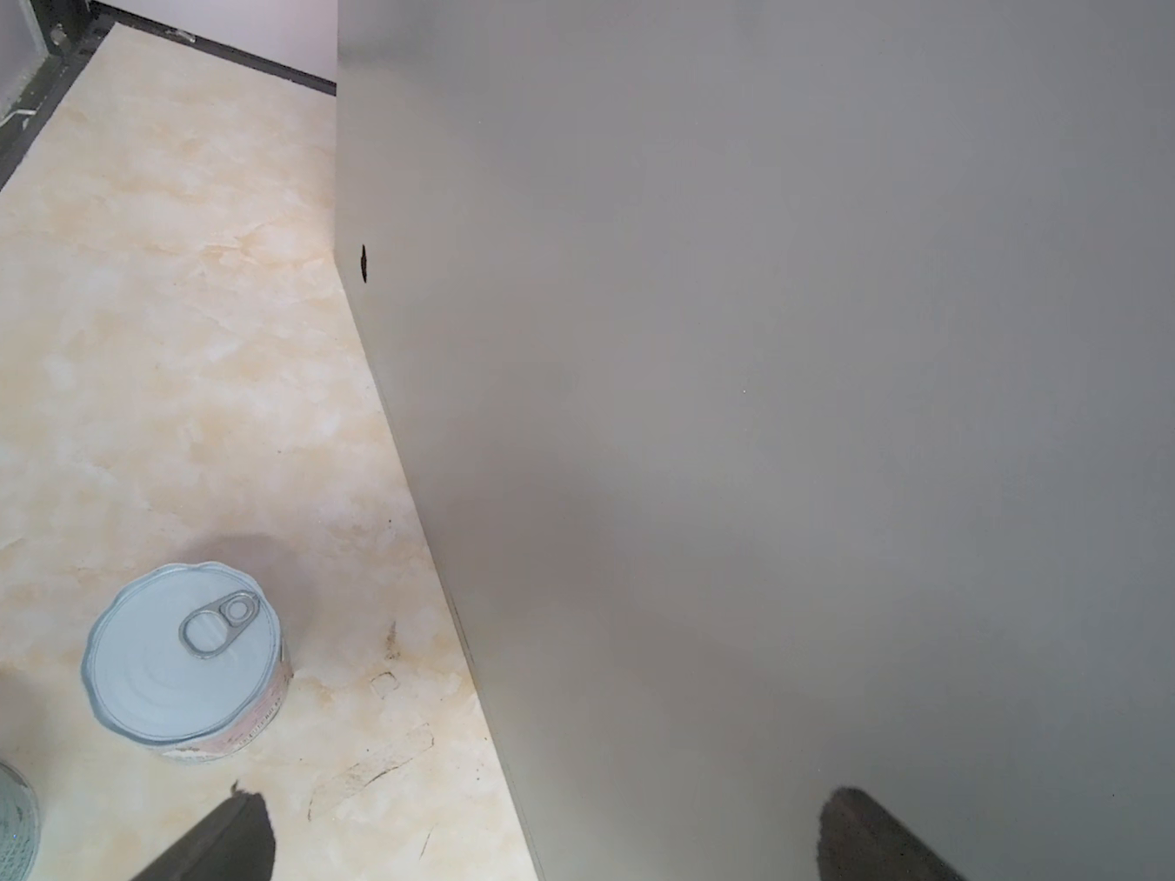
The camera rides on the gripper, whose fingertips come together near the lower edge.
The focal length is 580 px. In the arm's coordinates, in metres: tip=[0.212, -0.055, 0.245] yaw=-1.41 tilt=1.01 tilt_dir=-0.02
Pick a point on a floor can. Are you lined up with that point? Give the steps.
Floor can: at (188, 659)
Spot straight below the gripper: (405, 847)
Error right in the image ≈ -0.103 m
Error up in the image ≈ 0.065 m
Image right, in the arm's axes = (cos(yaw), sin(yaw)) = (cos(-1.41), sin(-1.41)) = (0.160, -0.987)
Image up, in the arm's axes = (-sin(yaw), cos(yaw)) = (0.987, 0.160)
Move = error right × image right + error up × image up = -0.103 × (0.160, -0.987) + 0.065 × (0.987, 0.160) = (0.048, 0.112) m
Goal = tip + move = (0.212, -0.055) + (0.048, 0.112) = (0.260, 0.057) m
Length of the move = √(0.048² + 0.112²) = 0.122 m
Lined up (within 0.02 m)? 0.122 ≥ 0.02, so no
